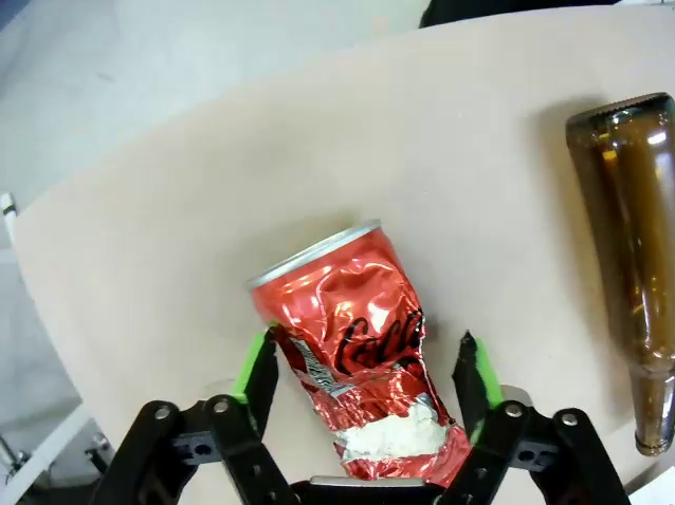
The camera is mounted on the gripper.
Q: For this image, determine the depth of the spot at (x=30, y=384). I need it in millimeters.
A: Maybe 1196 mm.
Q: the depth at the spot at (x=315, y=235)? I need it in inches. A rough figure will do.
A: Estimated at 6 in.
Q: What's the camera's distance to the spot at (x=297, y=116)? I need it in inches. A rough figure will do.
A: Looks like 6 in.
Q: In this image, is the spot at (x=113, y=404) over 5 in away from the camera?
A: yes
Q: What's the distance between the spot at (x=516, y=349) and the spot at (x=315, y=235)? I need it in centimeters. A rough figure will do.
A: About 11 cm apart.
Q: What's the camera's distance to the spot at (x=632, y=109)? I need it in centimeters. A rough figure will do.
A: Estimated at 10 cm.
